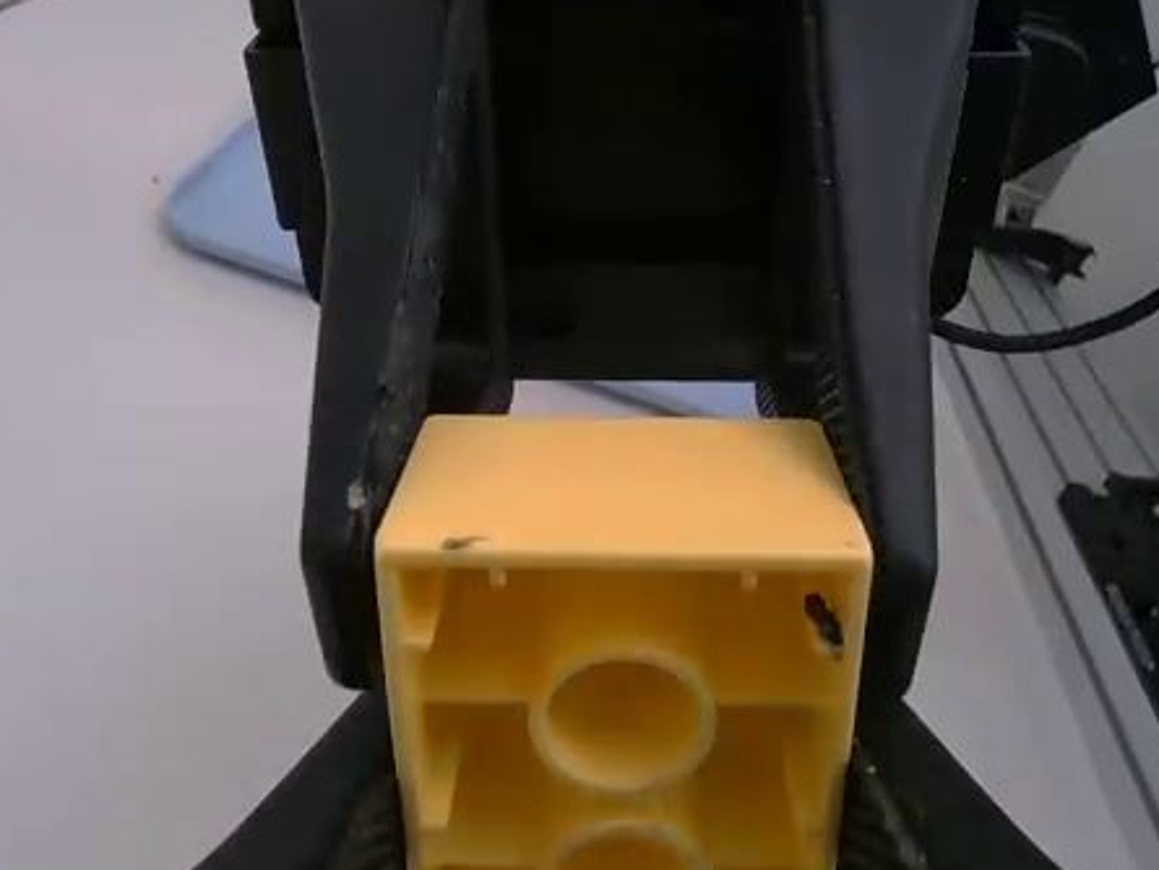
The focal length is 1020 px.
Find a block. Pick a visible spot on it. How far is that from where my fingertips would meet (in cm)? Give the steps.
Where the fingertips would meet: at (621, 699), depth ≈ 9.5 cm
Block: at (626, 600), depth ≈ 6.8 cm
Ahead = object depth - fingertip depth = 6.8 - 9.5 = -2.7 cm
Right of the fingertips ≈ 0.0 cm
Down from the fingertips ≈ -1.6 cm
Straight-line distance = sqrt(ahead^2 + right^2 + down^2) = sqrt((-2.7)^2 + 0.0^2 + (-1.6)^2) = 3.1 cm
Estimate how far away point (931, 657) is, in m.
0.460
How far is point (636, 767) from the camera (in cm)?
7.1
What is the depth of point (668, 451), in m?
0.073
